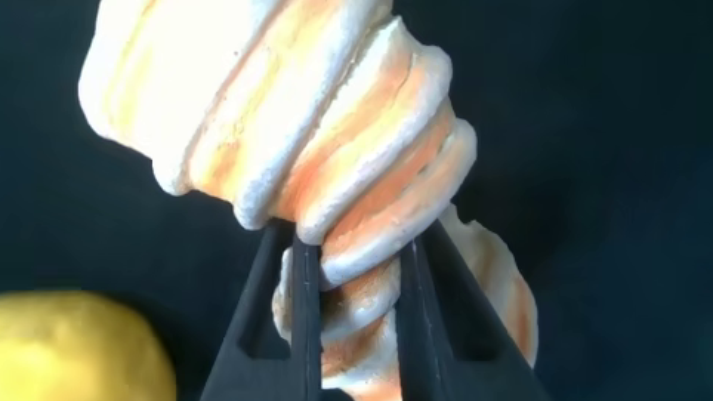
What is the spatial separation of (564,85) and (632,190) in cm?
4.3

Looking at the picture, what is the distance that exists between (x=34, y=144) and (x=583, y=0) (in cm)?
15.3

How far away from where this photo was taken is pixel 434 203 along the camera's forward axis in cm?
10.1

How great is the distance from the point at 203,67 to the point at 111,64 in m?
0.020

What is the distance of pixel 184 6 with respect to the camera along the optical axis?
9.0cm

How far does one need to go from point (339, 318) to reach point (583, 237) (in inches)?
3.72

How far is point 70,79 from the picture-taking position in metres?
0.121

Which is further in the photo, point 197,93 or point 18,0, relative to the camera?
point 18,0

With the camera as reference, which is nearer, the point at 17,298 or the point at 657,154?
the point at 17,298

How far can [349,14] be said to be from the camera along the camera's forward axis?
91 millimetres

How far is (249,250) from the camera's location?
0.142m

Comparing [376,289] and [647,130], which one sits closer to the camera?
[376,289]

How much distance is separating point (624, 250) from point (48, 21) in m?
0.183

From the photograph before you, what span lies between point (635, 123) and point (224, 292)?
134mm

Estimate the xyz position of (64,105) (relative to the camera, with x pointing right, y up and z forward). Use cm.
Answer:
(-7.8, 2.5, 12.2)

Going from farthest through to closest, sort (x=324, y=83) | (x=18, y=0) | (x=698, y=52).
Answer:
1. (x=698, y=52)
2. (x=18, y=0)
3. (x=324, y=83)

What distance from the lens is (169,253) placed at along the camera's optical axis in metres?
0.139

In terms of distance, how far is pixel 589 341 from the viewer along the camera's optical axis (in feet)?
0.571

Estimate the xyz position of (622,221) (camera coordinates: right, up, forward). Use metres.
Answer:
(0.084, -0.007, 0.161)

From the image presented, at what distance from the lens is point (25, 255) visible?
0.133 m

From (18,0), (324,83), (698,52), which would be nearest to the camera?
(324,83)

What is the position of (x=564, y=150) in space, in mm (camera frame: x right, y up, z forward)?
(62, 15, 150)

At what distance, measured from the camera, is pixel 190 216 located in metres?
0.136
